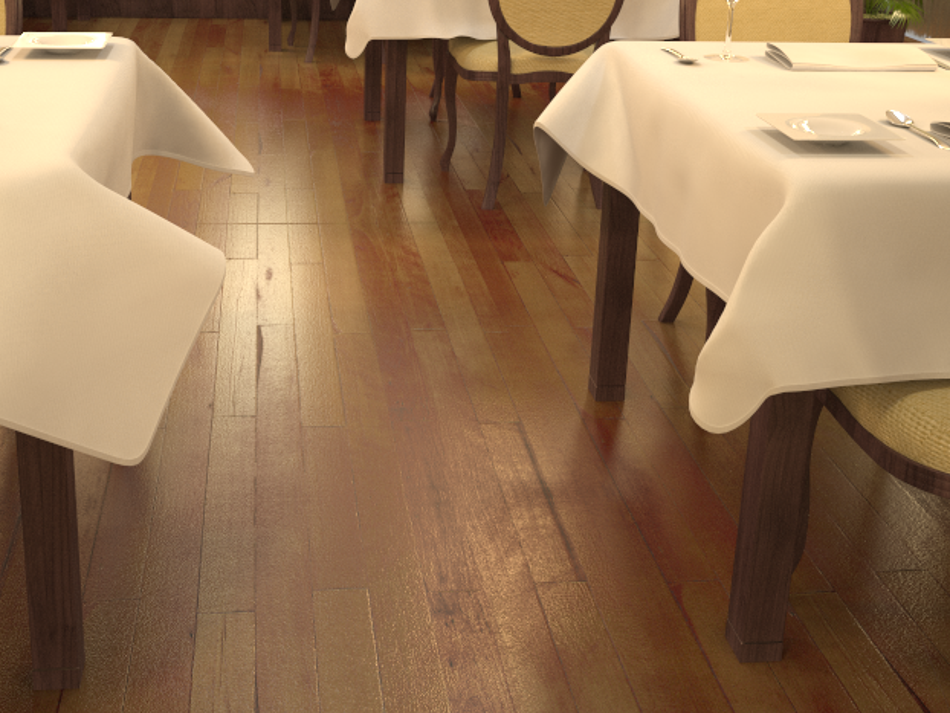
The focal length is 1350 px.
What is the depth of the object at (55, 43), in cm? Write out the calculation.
Edge pixels: (14, 41), (109, 41)
Physical size: about 16.8 cm
Size in pixels = 109 - 14 = 95 px
Depth = focal length * physical size / size in pixels = 1350 * 16.8 / 95 = 238.7 cm
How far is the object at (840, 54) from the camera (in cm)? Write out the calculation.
Edge pixels: (767, 57), (931, 57)
Physical size: about 30.3 cm
Size in pixels = 931 - 767 = 164 px
Depth = focal length * physical size / size in pixels = 1350 * 30.3 / 164 = 249.4 cm
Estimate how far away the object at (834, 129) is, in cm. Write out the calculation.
Edge pixels: (759, 116), (894, 134)
Physical size: about 19.4 cm
Size in pixels = sqrt((894 - 759)^2 + (134 - 116)^2) = 136 px
Depth = focal length * physical size / size in pixels = 1350 * 19.4 / 136 = 192.6 cm
